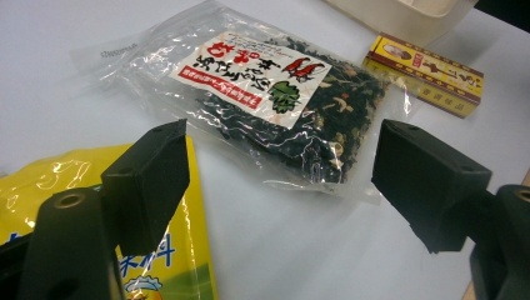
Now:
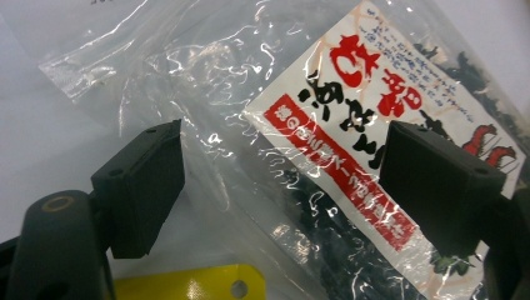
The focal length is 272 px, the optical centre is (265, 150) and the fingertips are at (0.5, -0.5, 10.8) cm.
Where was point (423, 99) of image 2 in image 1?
[260, 54]
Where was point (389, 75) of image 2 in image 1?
[240, 51]
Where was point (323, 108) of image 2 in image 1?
[205, 67]
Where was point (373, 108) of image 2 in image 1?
[230, 61]
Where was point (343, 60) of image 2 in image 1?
[214, 50]
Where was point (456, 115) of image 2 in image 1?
[281, 57]
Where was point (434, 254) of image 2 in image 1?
[275, 107]
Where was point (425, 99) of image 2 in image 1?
[262, 54]
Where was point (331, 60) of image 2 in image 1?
[208, 51]
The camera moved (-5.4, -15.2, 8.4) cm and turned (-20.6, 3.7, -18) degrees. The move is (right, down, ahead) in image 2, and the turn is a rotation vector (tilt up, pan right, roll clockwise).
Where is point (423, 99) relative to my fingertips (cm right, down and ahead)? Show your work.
Same point in image 1: (260, 54)
Lens distortion: small
With the camera's turn undone = (260, 54) rotated by (20.6, -3.7, 18) degrees = (294, -75)
Disparity in y = -75 − 99 = -174 px
Pixels from centre = -75 − 150 = -225 px
Depth = (focal length × move down − pixels from centre × move ahead) / disparity = (272 × (-15.2) − (-225) × 8.4) / (-174) = (-4134.4 − (-1890)) / (-174) = -2244.4 / (-174) = 12.9 cm
Right of the camera = (x − centre x) × depth / focal length = (423 − 265) × 12.9 / 272 = 7.5 cm
Down from the camera = (y − centre y) × depth / focal length = (99 − 150) × 12.9 / 272 = -2.4 cm
Offset = (right, down, depth) − fingertips = (7.5, -2.4, 12.9) − (0.5, -0.5, 10.8) = (7.0, -1.9, 2.1) cm
Is that point where the fingertips would close? no
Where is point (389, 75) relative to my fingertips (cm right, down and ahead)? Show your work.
Same point in image 1: (240, 51)
Lens distortion: small
With the camera's turn undone = (240, 51) rotated by (20.6, -3.7, 18) degrees = (272, -89)
Disparity in y = -89 − 75 = -164 px
Pixels from centre = -89 − 150 = -239 px
Depth = (focal length × move down − pixels from centre × move ahead) / disparity = (272 × (-15.2) − (-239) × 8.4) / (-164) = (-4134.4 − (-2007.6)) / (-164) = -2126.8 / (-164) = 13.0 cm
Right of the camera = (x − centre x) × depth / focal length = (389 − 265) × 13.0 / 272 = 5.9 cm
Down from the camera = (y − centre y) × depth / focal length = (75 − 150) × 13.0 / 272 = -3.6 cm
Offset = (right, down, depth) − fingertips = (5.9, -3.6, 13.0) − (0.5, -0.5, 10.8) = (5.4, -3.1, 2.2) cm
Is that point where the fingertips would close? no
